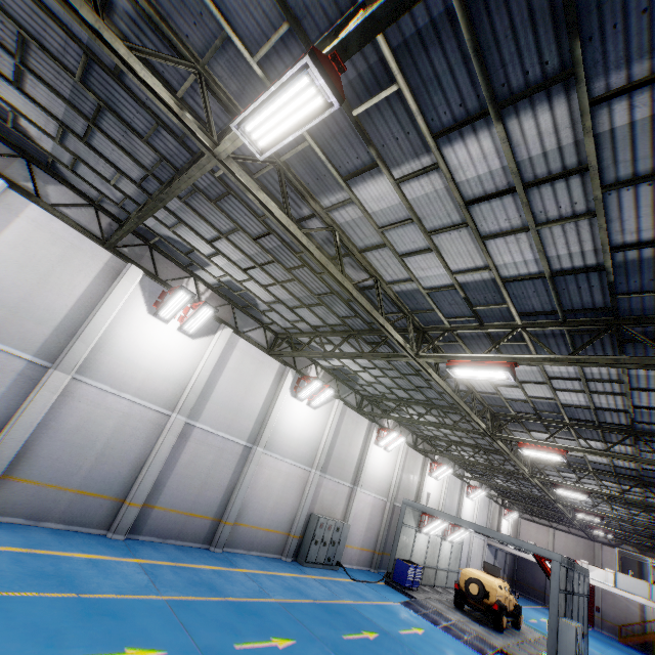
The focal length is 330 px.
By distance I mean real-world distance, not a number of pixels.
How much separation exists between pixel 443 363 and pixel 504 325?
154 inches

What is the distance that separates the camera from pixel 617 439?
13.2 m

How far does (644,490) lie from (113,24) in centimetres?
2794

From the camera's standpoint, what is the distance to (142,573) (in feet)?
29.7

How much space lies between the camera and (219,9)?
4.70 meters

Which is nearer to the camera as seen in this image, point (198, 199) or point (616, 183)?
point (616, 183)

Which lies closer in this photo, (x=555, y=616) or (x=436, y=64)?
(x=436, y=64)

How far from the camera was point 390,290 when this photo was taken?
9.31m

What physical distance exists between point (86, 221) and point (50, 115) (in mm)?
3464

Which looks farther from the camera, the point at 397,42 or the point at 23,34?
the point at 23,34

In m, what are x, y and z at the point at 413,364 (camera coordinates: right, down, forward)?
(3.58, 1.55, 13.57)

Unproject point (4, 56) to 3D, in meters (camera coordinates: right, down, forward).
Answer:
(-6.69, -5.61, 6.79)

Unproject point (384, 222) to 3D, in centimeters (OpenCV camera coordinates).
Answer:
(125, -231, 722)

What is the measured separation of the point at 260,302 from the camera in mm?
13344

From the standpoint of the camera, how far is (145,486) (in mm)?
11242

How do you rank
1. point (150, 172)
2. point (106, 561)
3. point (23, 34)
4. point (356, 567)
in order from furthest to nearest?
point (356, 567)
point (106, 561)
point (150, 172)
point (23, 34)

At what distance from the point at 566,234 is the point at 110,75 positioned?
356 inches

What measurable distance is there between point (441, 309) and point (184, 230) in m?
8.30

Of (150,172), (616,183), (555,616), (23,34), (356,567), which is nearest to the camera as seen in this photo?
(616,183)

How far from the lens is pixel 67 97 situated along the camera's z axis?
7.19 meters

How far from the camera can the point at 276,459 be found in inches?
611

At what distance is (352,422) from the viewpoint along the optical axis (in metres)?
19.6

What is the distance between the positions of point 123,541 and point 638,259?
50.5ft
